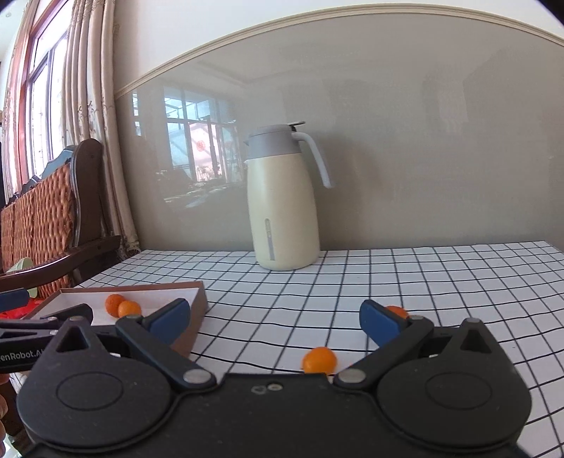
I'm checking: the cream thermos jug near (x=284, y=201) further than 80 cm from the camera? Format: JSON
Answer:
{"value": false}
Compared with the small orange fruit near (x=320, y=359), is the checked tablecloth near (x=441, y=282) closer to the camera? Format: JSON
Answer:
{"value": false}
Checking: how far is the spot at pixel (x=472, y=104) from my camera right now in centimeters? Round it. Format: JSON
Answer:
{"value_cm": 39}
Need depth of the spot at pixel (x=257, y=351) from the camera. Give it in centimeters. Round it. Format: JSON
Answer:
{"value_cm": 29}
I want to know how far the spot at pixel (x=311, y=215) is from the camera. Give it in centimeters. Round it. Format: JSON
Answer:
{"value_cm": 49}
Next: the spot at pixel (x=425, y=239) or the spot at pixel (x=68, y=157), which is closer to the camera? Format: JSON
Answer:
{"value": "spot at pixel (x=425, y=239)"}
